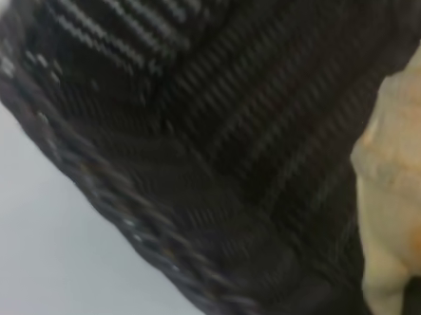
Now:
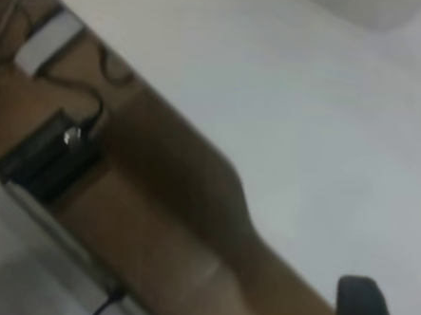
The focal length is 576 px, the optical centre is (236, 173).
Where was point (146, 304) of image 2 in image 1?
out of view
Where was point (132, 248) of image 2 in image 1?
out of view
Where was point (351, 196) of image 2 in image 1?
out of view
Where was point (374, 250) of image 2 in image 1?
out of view
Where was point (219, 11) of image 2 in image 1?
out of view
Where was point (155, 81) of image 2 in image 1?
out of view
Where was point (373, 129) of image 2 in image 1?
out of view
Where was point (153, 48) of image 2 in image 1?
out of view
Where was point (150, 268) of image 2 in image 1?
out of view
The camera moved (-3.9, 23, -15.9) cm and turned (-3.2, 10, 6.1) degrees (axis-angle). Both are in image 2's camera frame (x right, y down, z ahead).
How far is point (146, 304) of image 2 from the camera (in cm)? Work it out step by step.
Same point in image 1: out of view, so can't triangulate
Depth ≈ 114.8 cm
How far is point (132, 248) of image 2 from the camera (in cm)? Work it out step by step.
Same point in image 1: out of view, so can't triangulate
Depth ≈ 117.6 cm
